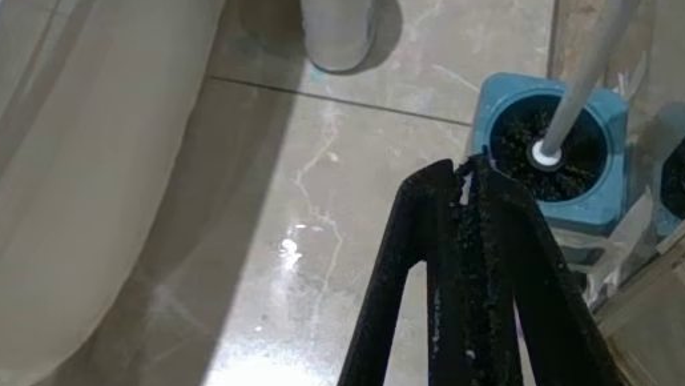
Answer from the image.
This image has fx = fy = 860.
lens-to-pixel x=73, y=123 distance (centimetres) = 54.8
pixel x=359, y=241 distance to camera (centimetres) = 72.5
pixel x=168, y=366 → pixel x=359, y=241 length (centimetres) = 18.6
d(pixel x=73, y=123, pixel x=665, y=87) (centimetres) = 37.0
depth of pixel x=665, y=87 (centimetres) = 53.2
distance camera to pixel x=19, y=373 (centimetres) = 64.4
